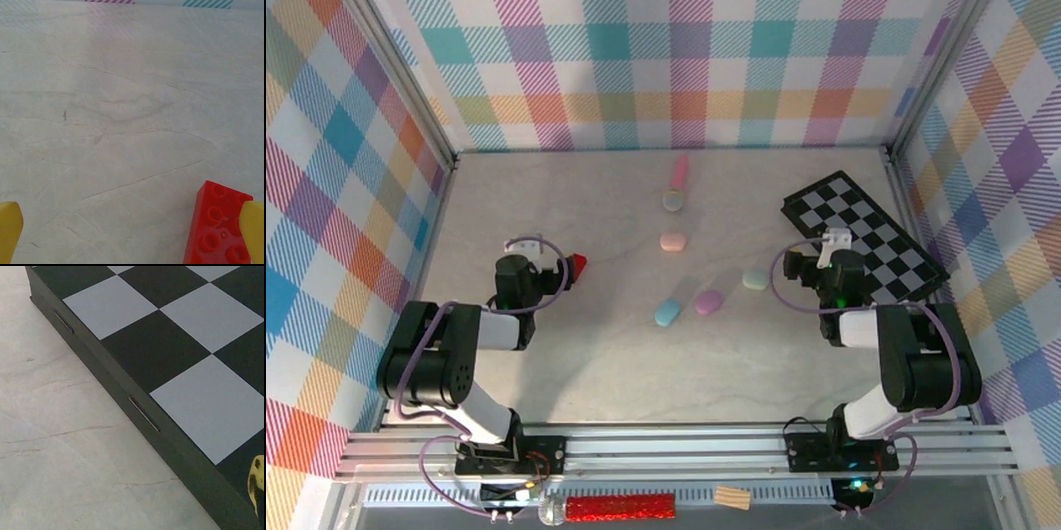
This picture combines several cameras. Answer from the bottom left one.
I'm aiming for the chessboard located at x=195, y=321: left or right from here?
right
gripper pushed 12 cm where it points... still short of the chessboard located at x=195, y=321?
nope
